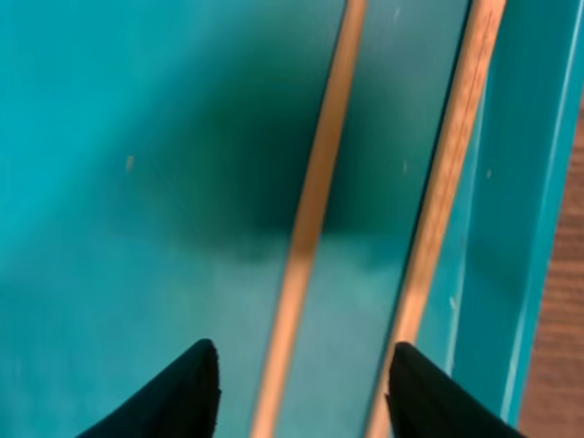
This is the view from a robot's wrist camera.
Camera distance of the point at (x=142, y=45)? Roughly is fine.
Approximately 11 cm.
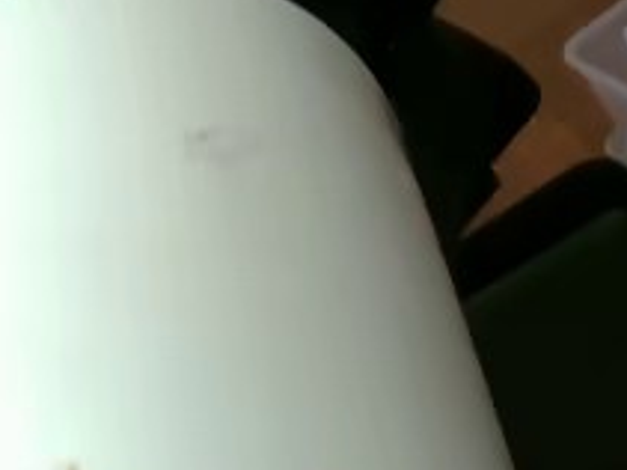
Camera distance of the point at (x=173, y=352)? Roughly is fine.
Approximately 7 cm.
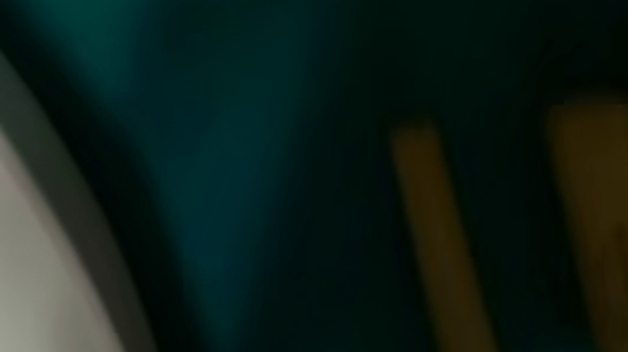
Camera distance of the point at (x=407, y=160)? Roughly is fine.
Approximately 8 cm.
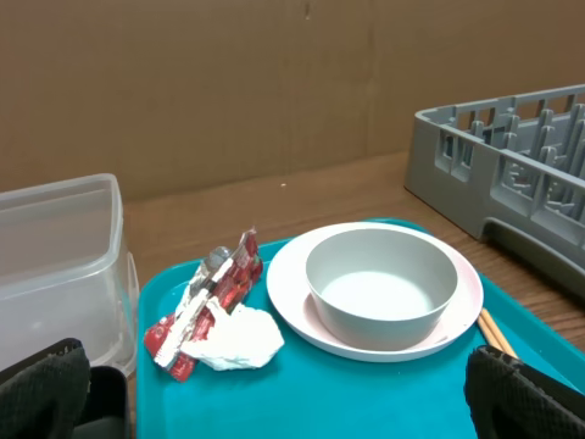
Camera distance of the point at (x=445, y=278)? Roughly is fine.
Approximately 33 cm.
